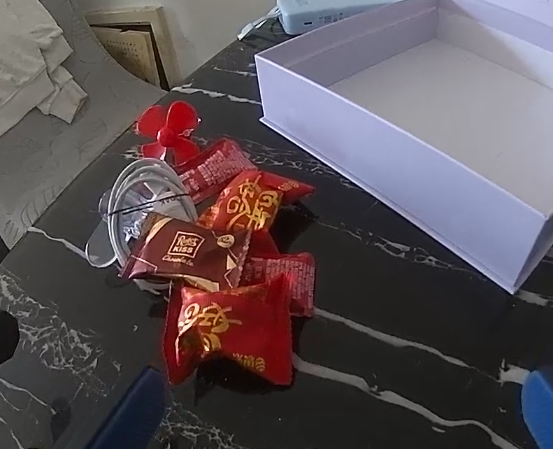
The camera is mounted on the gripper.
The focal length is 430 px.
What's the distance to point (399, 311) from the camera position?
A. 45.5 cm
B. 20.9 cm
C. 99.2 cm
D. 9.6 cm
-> B.
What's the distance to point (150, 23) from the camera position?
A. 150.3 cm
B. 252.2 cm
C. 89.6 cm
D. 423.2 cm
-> C.
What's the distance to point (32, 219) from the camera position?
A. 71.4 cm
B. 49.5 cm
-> A.
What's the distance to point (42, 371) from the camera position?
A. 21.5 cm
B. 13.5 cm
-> A.
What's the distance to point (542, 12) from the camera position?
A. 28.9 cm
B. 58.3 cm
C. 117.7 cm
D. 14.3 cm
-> A.
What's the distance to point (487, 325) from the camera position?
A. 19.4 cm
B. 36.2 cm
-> A.
